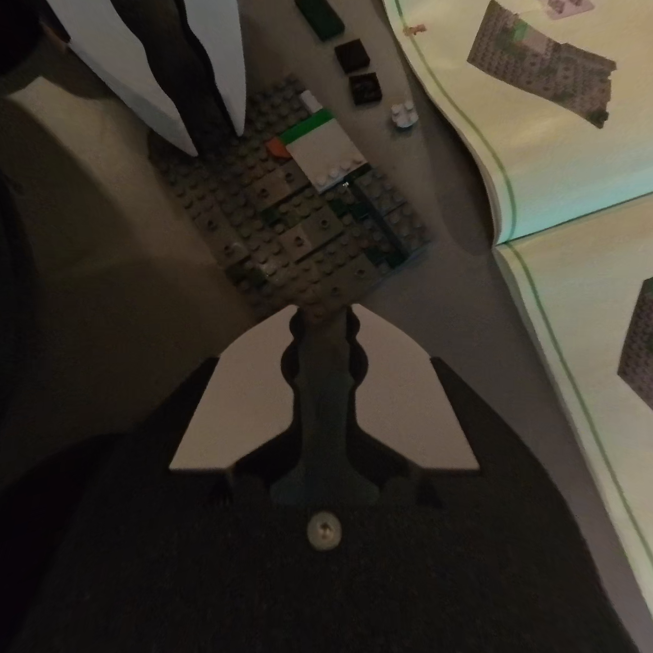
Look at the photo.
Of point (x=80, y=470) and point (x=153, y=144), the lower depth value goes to point (x=80, y=470).
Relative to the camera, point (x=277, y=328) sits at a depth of 10.9 cm.
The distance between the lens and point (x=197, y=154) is 15.5 cm.
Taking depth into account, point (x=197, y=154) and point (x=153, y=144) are 3.1 cm apart.
